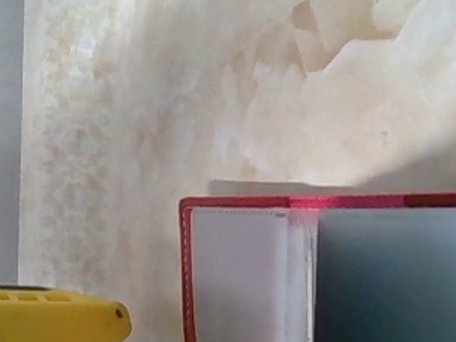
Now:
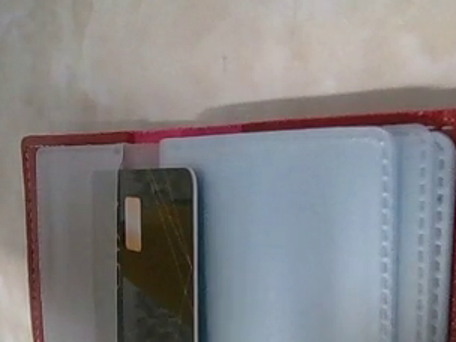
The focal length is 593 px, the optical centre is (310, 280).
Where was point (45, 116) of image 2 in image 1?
[205, 178]
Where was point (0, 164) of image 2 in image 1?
[158, 219]
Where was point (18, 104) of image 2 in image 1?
[179, 167]
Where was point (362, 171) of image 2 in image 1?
out of view
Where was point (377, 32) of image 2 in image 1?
out of view
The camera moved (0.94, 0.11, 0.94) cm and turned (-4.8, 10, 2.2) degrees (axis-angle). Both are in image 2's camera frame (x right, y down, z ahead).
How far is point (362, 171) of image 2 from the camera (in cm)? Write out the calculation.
In image 1: out of view, so can't triangulate
Estimated depth ≈ 7.8 cm
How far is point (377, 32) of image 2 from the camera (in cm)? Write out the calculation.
In image 1: out of view, so can't triangulate
Estimated depth ≈ 8.8 cm
